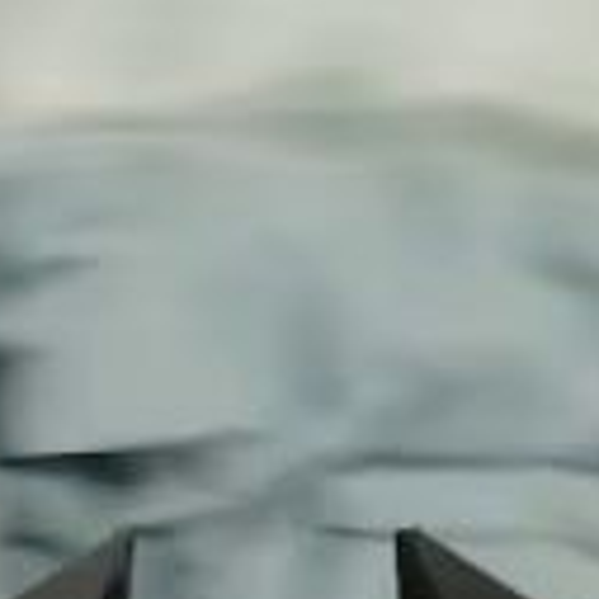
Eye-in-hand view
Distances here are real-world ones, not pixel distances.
* **distance the point at (x=68, y=422) to the point at (x=384, y=393):** 0.13 m.
* **measured distance the point at (x=544, y=120) to the point at (x=521, y=101):** 0.01 m.
* **real distance the point at (x=280, y=172) to the point at (x=469, y=582):** 0.24 m.
